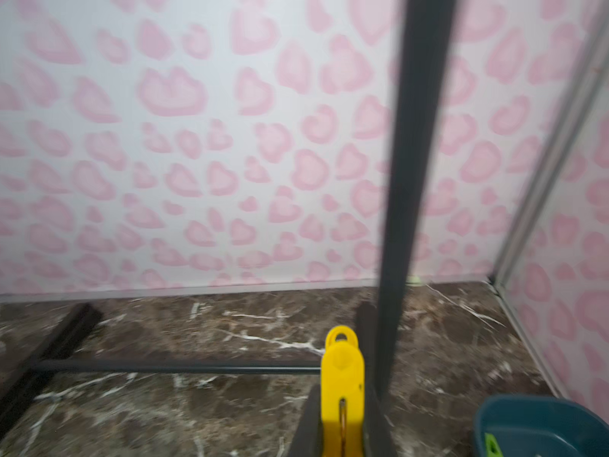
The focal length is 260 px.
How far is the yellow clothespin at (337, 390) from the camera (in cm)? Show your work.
Real size: about 1.2 cm
Edge pixels: (321, 390), (364, 390)
Size in pixels = 364 - 321 = 43 px
Depth = focal length * real size / size in pixels = 260 * 1.2 / 43 = 7.3 cm
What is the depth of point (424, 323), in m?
0.489
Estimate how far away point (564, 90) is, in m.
0.383
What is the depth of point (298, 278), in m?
0.593
